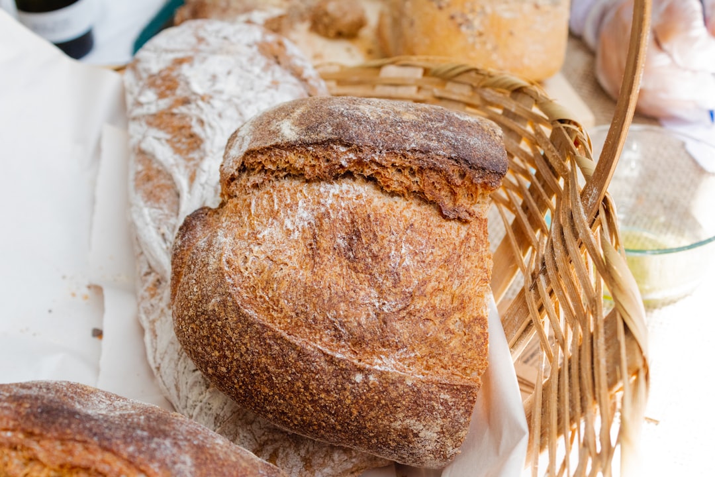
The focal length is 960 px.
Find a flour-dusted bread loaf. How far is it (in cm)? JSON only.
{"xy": [346, 271], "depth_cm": 46.9}
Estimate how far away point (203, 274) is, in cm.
47.7
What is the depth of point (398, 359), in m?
0.455
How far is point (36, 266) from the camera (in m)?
0.620
